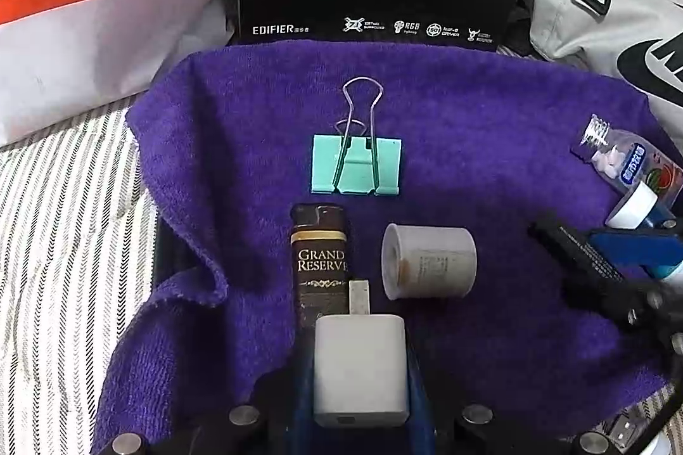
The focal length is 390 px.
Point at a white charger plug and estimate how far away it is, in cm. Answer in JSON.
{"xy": [359, 368], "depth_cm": 9.9}
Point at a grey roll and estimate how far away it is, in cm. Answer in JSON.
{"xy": [427, 260], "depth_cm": 13.9}
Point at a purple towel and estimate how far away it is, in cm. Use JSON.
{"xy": [479, 131], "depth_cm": 22.2}
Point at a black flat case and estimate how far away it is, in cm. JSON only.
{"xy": [587, 255], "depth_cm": 17.0}
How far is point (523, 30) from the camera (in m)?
0.305
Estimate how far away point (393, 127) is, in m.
0.211
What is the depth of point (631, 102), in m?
0.239
